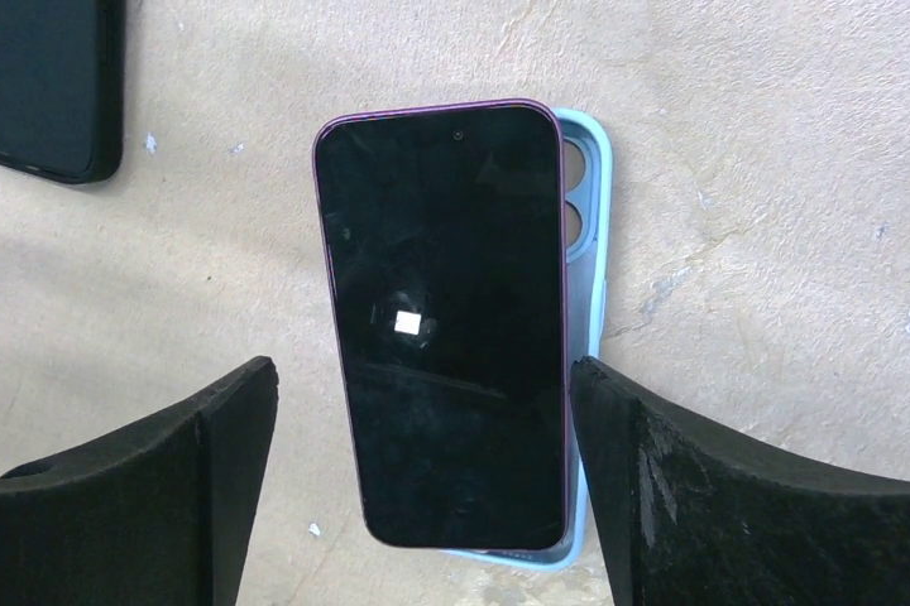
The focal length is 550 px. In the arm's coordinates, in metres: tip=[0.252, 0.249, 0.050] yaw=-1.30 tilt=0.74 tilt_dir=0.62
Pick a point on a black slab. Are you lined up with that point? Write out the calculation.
Black slab: pixel (29, 81)
Spot straight below the gripper: (443, 349)
Gap right in the image ≈ -0.157 m
Gap up in the image ≈ 0.087 m
Image right, in the arm's axes = (cos(yaw), sin(yaw)) = (cos(-1.30), sin(-1.30)) = (0.267, -0.964)
Image up, in the arm's axes = (-sin(yaw), cos(yaw)) = (0.964, 0.267)
Move = gap right * image right + gap up * image up = -0.157 * (0.267, -0.964) + 0.087 * (0.964, 0.267) = (0.042, 0.175) m
Goal = tip + move = (0.252, 0.249) + (0.042, 0.175) = (0.294, 0.424) m
Length of the move = sqrt(0.042^2 + 0.175^2) = 0.180 m
Lined up (within 0.02 m)? 0.180 >= 0.02, so no
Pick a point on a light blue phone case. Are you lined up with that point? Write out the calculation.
Light blue phone case: pixel (590, 229)
Spot straight below the gripper: (443, 349)
Gap right in the image ≈ 0.041 m
Gap up in the image ≈ 0.036 m
Image right, in the arm's axes = (cos(yaw), sin(yaw)) = (cos(-1.30), sin(-1.30)) = (0.267, -0.964)
Image up, in the arm's axes = (-sin(yaw), cos(yaw)) = (0.964, 0.267)
Move = gap right * image right + gap up * image up = 0.041 * (0.267, -0.964) + 0.036 * (0.964, 0.267) = (0.046, -0.030) m
Goal = tip + move = (0.252, 0.249) + (0.046, -0.030) = (0.298, 0.219) m
Length of the move = sqrt(0.046^2 + (-0.030)^2) = 0.055 m
Lined up (within 0.02 m)? 0.055 >= 0.02, so no
